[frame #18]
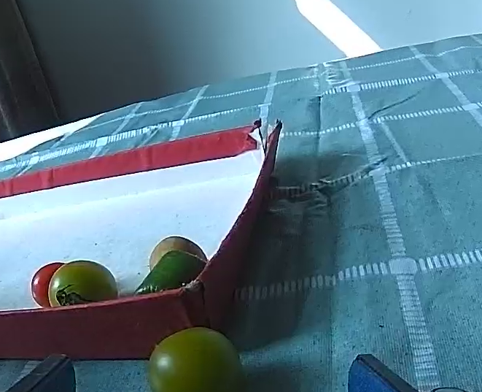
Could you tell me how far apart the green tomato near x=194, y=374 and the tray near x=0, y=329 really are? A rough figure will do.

113 mm or so.

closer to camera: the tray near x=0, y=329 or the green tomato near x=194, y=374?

The green tomato is closer.

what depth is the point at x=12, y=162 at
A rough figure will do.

Its depth is about 602 mm.

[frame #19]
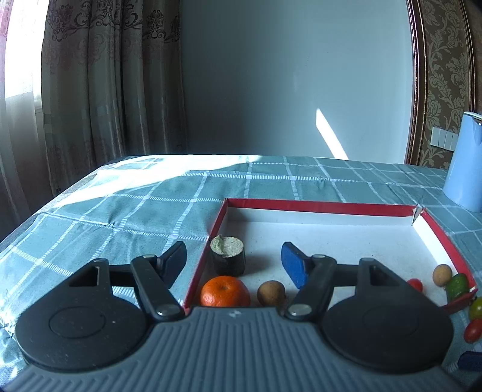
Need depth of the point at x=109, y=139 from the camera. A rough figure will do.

It's about 756 mm away.

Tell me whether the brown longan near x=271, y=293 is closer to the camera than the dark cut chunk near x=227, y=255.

yes

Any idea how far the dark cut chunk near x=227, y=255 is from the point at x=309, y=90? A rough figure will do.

The distance is about 1008 mm.

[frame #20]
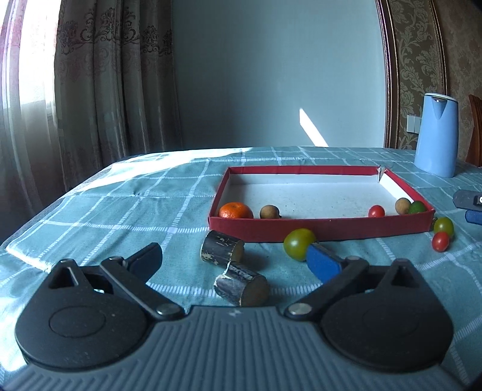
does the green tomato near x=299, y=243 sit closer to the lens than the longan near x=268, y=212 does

yes

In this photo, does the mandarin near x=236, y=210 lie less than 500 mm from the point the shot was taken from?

yes

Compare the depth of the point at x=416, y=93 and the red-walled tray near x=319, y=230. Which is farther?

It's the point at x=416, y=93.

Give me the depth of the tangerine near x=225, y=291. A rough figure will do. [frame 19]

The camera is 169 mm from the tangerine near x=225, y=291.

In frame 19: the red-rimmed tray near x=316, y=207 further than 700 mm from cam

no

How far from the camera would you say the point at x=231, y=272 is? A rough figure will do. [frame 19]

219 mm.

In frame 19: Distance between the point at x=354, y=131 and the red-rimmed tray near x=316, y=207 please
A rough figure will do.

Around 869 mm.

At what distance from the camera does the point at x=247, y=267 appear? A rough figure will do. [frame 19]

Estimated at 237 mm.

